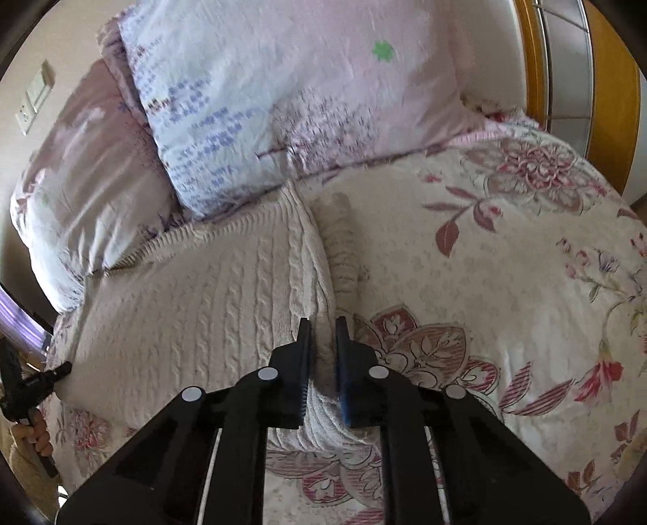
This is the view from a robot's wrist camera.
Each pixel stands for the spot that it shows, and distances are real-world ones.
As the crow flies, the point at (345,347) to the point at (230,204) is 26.3 cm.
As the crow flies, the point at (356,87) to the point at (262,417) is 26.3 cm.
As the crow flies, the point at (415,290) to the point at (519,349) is 8.2 cm.
